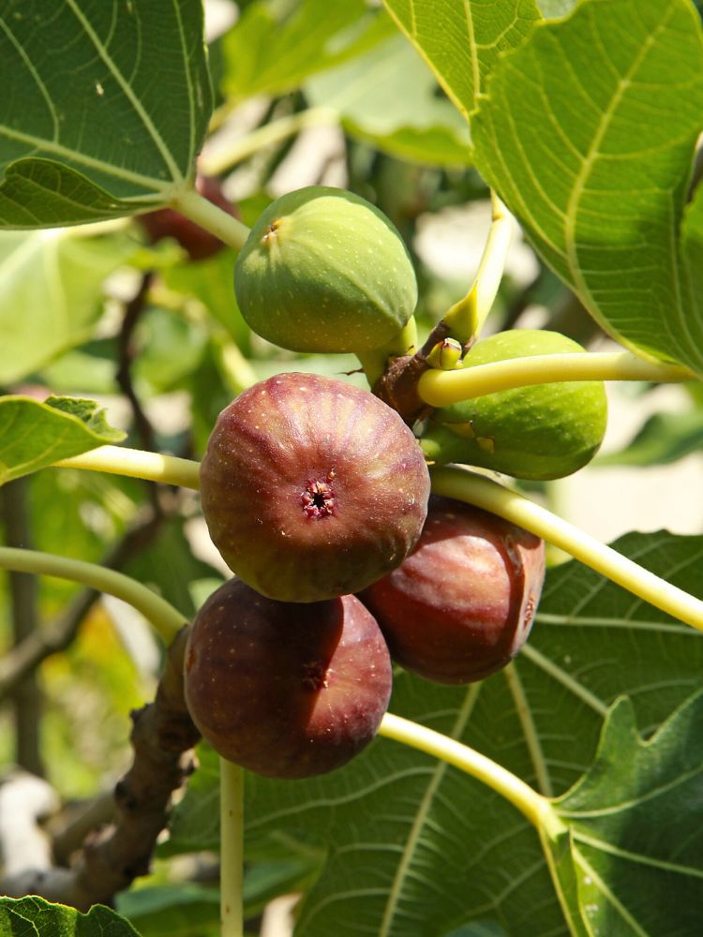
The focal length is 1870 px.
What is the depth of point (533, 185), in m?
0.392
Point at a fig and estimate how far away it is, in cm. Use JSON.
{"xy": [311, 487], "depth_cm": 37.7}
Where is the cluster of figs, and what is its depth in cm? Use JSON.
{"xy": [358, 505], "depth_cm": 38.0}
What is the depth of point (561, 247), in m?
0.404
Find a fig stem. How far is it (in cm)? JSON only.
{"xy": [543, 374], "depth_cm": 39.8}
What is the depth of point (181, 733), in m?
0.455
